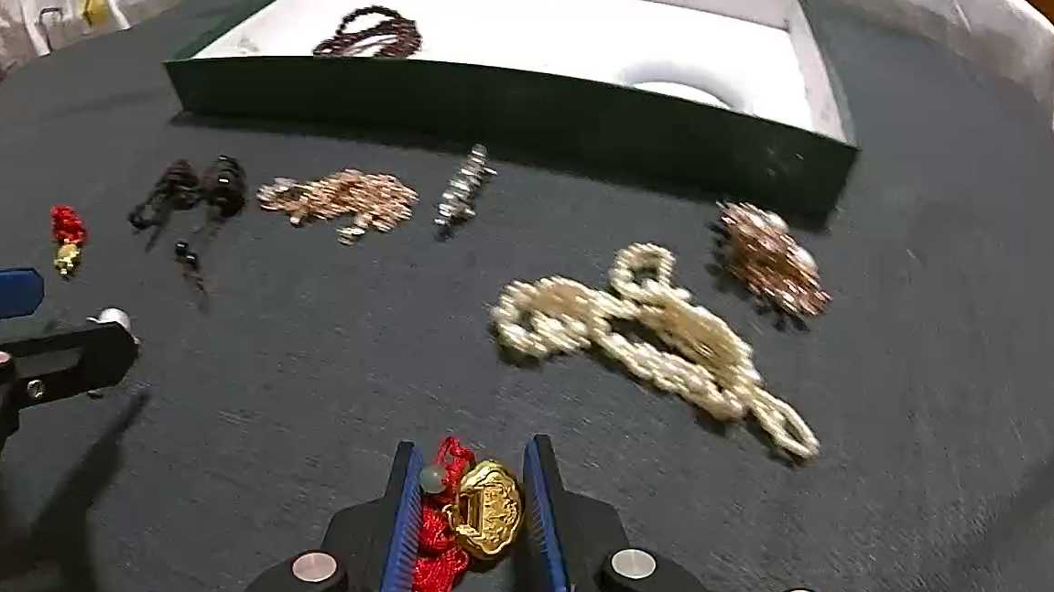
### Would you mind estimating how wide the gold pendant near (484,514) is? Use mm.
16 mm.

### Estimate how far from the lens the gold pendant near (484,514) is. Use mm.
117 mm.

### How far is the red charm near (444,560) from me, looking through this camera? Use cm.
12 cm.

